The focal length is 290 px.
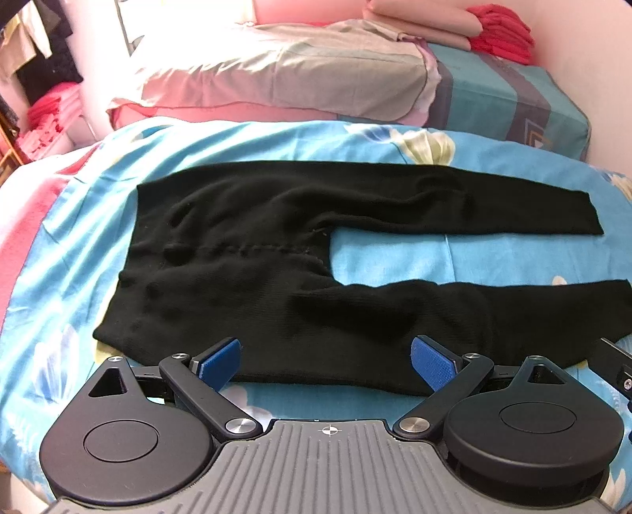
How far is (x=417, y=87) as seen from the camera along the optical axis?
70.0 centimetres

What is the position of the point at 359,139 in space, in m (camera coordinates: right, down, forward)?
(0.050, -0.201, 0.434)

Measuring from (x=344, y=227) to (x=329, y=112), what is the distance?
58.6cm

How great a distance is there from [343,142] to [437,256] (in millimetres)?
228

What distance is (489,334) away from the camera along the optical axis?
9.90 inches

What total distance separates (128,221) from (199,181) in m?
0.128

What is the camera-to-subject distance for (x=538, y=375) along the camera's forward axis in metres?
0.080

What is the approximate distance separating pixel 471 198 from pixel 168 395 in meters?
0.407

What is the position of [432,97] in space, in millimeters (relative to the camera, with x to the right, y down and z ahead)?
(305, -494, 716)

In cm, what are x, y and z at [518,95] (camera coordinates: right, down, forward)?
(60.3, -53.9, 66.5)

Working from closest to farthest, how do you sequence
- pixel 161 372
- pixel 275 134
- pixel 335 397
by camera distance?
1. pixel 161 372
2. pixel 335 397
3. pixel 275 134

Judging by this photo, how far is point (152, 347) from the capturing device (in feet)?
0.880

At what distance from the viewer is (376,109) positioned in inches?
30.33

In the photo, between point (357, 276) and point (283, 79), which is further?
point (283, 79)

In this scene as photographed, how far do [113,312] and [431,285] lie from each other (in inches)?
14.93

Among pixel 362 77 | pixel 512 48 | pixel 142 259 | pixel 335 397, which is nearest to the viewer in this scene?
pixel 335 397

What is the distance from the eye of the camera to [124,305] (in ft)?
0.966

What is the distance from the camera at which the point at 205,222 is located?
1.157 feet

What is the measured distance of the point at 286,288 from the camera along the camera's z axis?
0.310 meters

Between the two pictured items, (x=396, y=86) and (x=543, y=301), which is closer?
(x=543, y=301)

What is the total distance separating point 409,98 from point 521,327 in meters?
0.722

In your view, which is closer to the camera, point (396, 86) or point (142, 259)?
point (142, 259)

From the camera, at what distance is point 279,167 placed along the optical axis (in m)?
0.399
